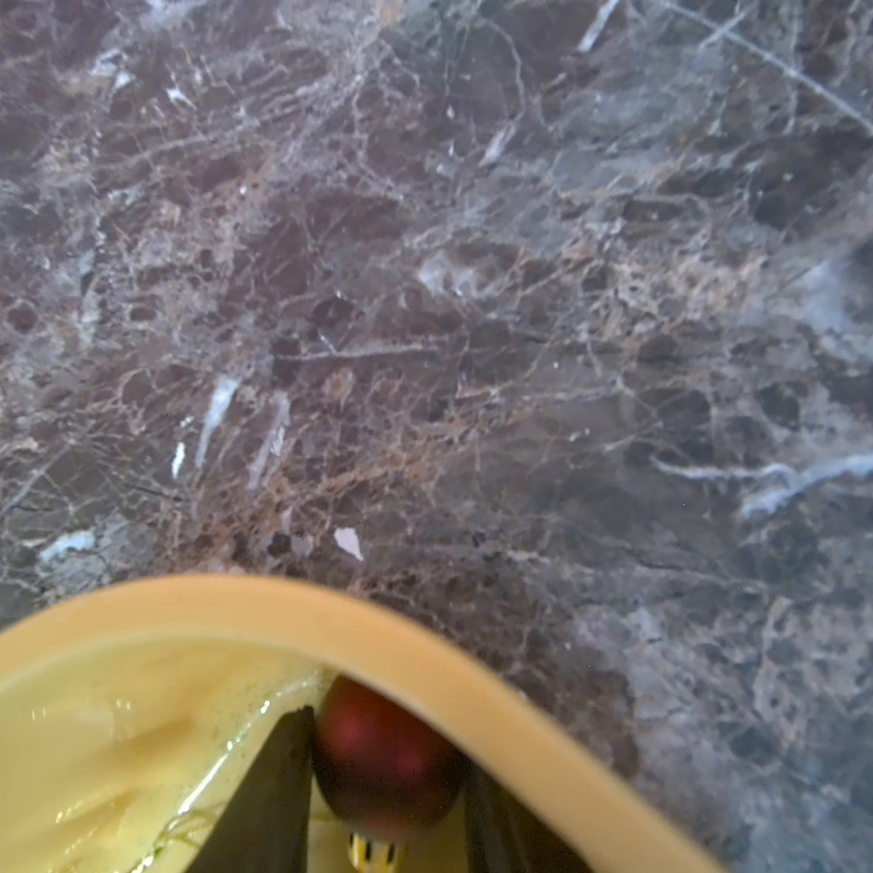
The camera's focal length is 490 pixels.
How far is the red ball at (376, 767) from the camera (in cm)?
7.9
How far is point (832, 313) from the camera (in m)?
0.105
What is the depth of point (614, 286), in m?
0.116
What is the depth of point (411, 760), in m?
0.079
